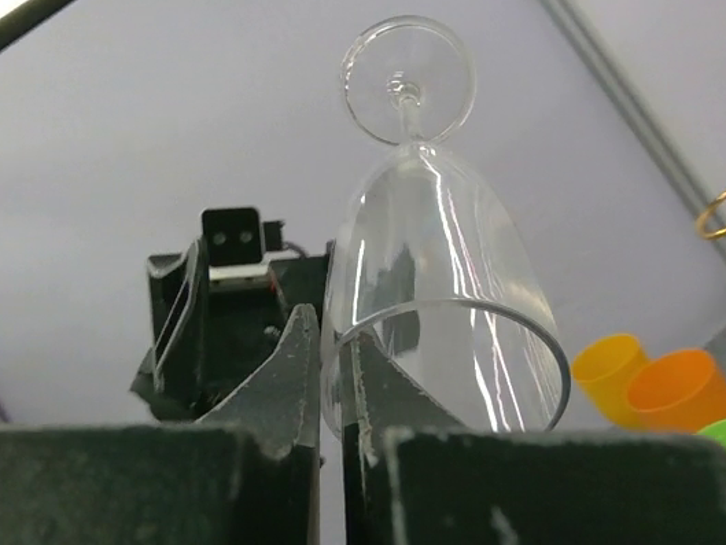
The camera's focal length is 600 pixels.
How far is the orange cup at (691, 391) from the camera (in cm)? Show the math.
Actual size ≈ 7.7 cm
Opposite edges: (640, 417), (723, 375)
Apparent size = √((723 - 640)² + (417 - 375)²) = 93 px
Distance = focal length × actual size / apparent size = 600 × 7.7 / 93 = 49.7 cm
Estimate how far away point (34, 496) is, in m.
0.032
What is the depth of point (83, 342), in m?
0.818
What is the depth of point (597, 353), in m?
0.686
